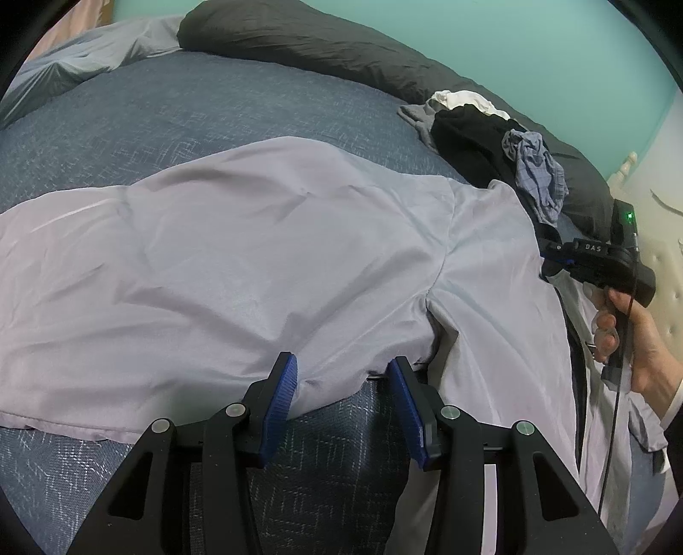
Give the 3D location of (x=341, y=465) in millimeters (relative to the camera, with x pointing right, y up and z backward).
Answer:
(-1, -83, -101)

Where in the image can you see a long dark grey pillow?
(342, 51)

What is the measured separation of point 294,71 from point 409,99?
32.7 cm

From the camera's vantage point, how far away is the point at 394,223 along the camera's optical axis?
172 millimetres

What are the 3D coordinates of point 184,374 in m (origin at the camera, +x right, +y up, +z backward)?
(-0.069, -0.038, -0.094)

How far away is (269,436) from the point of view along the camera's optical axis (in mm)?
71

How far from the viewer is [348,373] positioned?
0.120 metres

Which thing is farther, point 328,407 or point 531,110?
point 531,110

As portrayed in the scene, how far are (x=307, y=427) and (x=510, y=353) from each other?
136 mm

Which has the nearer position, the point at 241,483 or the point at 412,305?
the point at 241,483

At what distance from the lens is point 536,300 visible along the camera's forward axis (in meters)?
0.206

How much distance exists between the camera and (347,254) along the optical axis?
5.89 inches

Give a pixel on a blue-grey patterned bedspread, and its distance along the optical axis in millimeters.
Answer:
(179, 111), 238 millimeters

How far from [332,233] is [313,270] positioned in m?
0.029

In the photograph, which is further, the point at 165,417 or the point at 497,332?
the point at 497,332

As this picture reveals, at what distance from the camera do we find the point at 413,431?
74mm

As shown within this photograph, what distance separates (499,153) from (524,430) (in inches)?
20.89

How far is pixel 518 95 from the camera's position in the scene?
2.198 ft

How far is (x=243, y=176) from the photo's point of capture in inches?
5.86
